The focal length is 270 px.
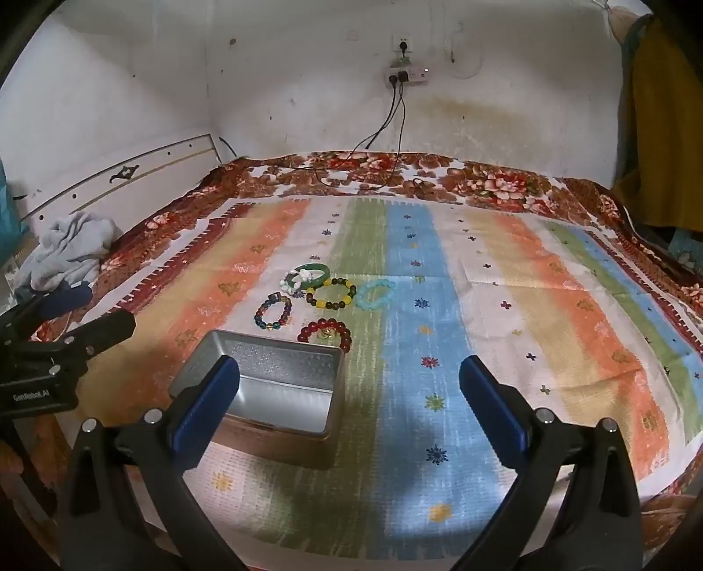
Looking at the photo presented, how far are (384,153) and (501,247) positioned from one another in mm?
752

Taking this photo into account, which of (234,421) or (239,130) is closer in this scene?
(234,421)

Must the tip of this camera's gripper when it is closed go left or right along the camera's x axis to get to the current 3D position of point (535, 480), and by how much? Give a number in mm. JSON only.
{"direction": "right", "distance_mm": 44}

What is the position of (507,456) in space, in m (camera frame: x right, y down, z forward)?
(0.049, 0.055, 0.062)

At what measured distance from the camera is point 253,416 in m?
0.240

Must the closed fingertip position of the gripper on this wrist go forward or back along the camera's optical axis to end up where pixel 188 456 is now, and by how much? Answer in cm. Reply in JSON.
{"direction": "back", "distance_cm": 7.4}

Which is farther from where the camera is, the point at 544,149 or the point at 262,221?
the point at 544,149

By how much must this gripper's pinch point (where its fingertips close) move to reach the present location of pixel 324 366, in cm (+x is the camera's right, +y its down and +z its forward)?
(-2.7, 4.2, 12.1)

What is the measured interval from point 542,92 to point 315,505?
1.490 m

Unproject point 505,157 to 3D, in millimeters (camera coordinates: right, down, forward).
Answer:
(694, -569, 973)

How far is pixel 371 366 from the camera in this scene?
0.990ft

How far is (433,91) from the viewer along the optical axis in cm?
89.1

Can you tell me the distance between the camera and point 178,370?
0.276 m

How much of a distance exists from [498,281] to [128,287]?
72.9 centimetres

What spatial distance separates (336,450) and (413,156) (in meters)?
1.112

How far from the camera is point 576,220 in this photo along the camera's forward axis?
0.746 m

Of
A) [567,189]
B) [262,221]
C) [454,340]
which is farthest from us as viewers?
[567,189]

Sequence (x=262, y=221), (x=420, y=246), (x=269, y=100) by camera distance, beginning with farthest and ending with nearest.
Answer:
(x=269, y=100) > (x=262, y=221) > (x=420, y=246)

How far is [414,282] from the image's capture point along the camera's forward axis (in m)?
0.442

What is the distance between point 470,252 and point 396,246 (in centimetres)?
15.9

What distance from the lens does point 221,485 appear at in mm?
174

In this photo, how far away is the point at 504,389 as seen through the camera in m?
0.080

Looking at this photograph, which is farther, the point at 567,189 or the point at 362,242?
the point at 567,189

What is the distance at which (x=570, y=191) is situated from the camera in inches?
32.17

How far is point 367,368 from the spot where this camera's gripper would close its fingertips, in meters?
0.181

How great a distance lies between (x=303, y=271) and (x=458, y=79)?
106.7cm

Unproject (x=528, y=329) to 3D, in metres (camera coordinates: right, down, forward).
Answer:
(0.264, 0.067, 0.336)
